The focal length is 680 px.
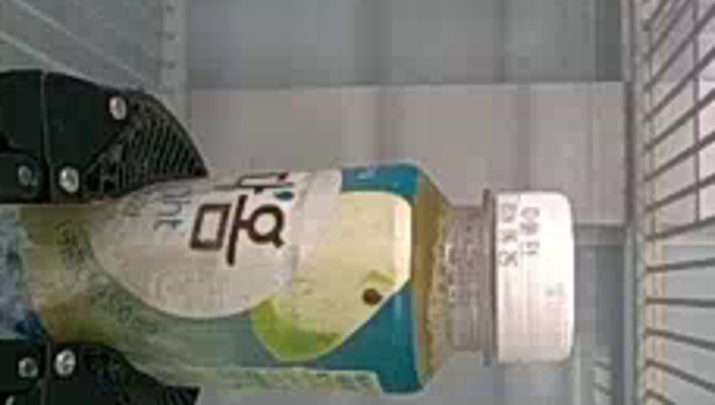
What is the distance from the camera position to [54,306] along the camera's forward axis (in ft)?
0.515

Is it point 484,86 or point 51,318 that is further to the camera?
point 484,86

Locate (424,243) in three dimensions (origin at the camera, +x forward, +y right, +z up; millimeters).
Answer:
(144, 15, -9)

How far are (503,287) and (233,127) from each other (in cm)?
31.3

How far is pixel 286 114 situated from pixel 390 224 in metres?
0.292

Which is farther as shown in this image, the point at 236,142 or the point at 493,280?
the point at 236,142

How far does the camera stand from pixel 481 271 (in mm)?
147

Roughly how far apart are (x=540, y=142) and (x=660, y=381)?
0.150 m

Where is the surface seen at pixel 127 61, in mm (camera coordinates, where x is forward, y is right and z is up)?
(433, -138, 84)

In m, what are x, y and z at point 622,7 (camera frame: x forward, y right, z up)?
(0.411, 0.161, 0.117)

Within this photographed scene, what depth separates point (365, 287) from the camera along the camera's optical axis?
0.139m

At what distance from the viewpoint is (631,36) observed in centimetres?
39.8

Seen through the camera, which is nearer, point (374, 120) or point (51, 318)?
point (51, 318)

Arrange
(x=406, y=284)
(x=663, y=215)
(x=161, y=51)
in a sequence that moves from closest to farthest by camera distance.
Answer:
(x=406, y=284)
(x=663, y=215)
(x=161, y=51)

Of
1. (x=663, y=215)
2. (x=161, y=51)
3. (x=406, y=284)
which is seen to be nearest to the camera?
(x=406, y=284)

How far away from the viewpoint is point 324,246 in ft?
0.467

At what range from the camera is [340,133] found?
1.370 ft

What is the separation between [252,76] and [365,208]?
1.043 ft

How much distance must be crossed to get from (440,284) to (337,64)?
1.020 ft

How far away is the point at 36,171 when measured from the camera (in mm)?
139

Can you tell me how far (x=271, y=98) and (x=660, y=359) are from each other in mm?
271

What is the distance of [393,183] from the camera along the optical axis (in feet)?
0.489

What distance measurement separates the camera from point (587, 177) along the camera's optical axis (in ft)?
1.276
